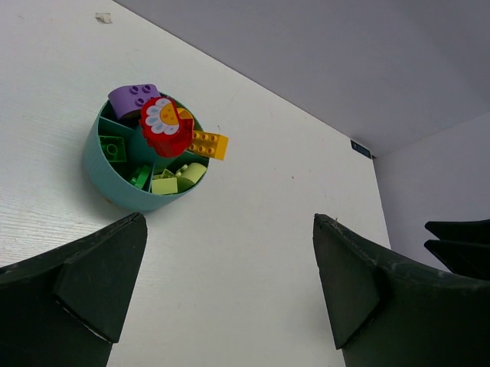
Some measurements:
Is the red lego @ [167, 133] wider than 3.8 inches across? no
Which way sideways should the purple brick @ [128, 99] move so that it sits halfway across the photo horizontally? right
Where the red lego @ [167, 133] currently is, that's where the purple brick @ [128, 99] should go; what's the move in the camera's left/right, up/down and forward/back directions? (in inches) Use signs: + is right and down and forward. 2.1, 1.8, -1.3
